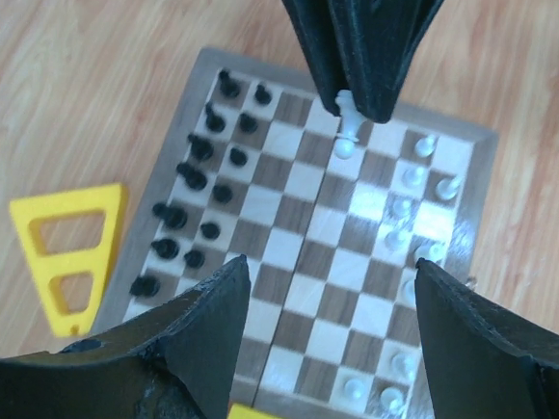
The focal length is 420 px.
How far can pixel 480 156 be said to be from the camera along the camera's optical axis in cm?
35.7

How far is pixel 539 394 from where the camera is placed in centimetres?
5.5

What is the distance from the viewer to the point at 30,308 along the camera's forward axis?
1.277 ft

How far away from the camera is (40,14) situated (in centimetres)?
44.8

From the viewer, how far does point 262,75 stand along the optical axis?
388 mm

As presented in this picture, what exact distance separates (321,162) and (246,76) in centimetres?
10.6

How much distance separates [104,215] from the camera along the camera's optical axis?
39.9 cm

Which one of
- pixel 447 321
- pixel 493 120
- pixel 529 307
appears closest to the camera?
pixel 447 321

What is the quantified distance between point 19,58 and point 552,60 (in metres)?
0.530

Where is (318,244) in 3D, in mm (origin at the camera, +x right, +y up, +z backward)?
(34, -29, -353)

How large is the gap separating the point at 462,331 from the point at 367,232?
26.5 centimetres

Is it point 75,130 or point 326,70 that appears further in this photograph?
point 75,130

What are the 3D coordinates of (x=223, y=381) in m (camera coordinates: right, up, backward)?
(-0.015, -0.047, -0.115)

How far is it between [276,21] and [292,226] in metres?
0.216

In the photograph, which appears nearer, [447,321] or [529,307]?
[447,321]

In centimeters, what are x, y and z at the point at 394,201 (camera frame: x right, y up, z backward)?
(10.1, 0.7, -35.4)

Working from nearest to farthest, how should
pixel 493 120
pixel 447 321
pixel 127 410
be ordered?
pixel 127 410, pixel 447 321, pixel 493 120

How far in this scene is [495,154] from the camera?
0.381 meters

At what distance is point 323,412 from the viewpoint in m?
0.326

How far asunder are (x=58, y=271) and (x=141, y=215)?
8.5 centimetres

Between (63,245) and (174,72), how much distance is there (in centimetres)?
19.0

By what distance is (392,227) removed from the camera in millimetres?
351

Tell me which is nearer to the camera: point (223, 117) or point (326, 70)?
point (326, 70)
